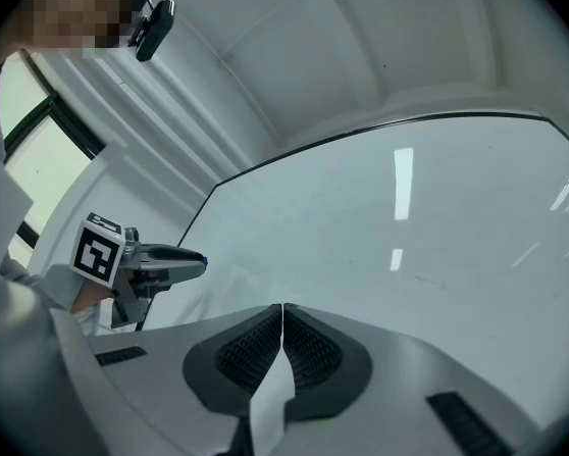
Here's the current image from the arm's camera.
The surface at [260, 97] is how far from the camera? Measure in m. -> About 1.60 m.
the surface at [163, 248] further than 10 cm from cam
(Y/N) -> Y
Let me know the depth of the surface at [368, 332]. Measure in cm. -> Around 13 cm.
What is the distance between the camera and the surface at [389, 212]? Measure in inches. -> Looks like 7 in.
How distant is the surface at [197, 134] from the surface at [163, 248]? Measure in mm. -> I get 893 mm.
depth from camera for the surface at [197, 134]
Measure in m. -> 0.79 m from the camera.
